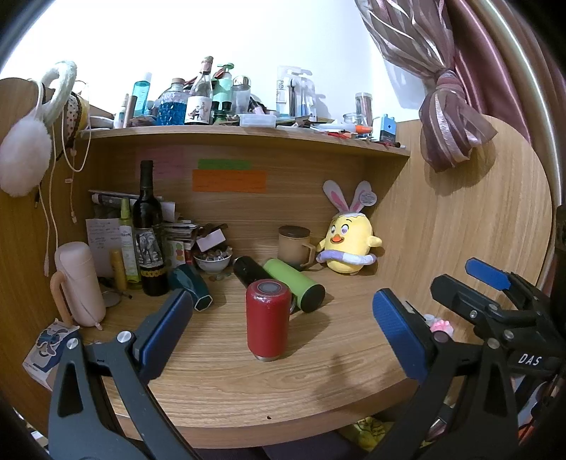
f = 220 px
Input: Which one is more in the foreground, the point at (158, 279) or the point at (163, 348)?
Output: point at (163, 348)
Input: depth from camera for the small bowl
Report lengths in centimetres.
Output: 53
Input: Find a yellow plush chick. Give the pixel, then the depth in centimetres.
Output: (348, 248), 57cm
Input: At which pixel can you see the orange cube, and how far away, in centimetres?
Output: Orange cube not visible.
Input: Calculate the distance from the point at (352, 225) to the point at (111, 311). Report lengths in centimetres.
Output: 64
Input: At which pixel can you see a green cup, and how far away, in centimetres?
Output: (295, 284), 45cm
